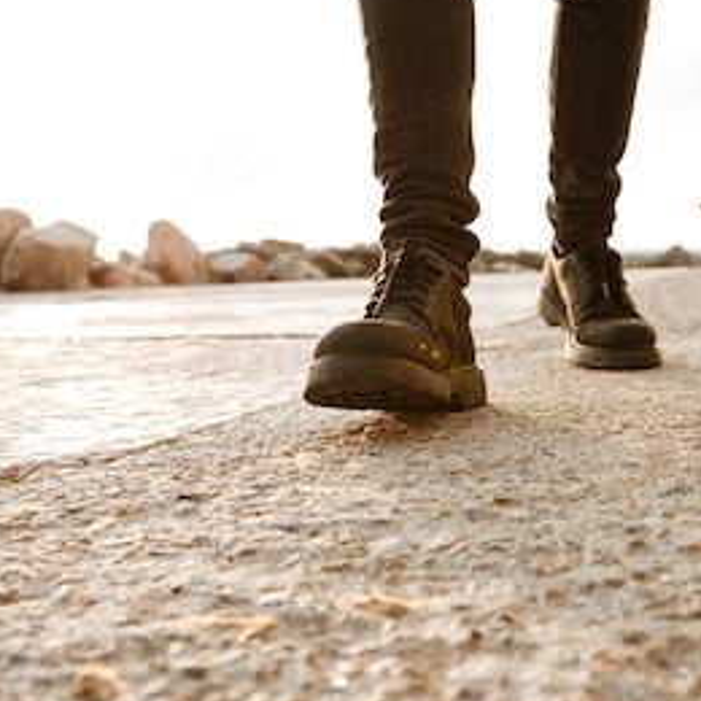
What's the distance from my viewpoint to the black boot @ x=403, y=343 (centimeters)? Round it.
89
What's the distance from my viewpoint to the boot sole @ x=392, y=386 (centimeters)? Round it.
87
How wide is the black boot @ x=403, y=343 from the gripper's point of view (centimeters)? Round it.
12
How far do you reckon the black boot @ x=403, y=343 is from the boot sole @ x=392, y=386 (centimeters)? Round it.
4
